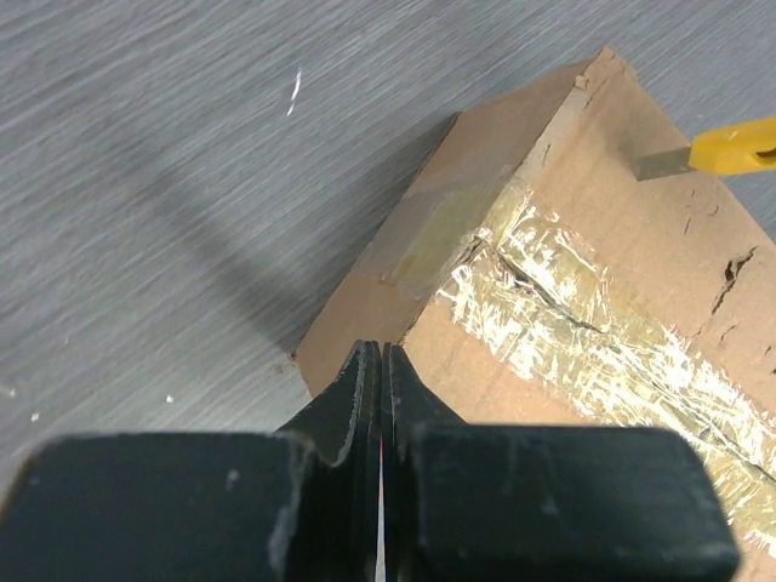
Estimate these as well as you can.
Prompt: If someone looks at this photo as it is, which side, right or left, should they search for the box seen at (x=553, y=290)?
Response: right

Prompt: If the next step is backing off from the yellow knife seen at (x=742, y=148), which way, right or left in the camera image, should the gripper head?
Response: left

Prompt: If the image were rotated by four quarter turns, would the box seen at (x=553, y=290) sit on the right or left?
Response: right

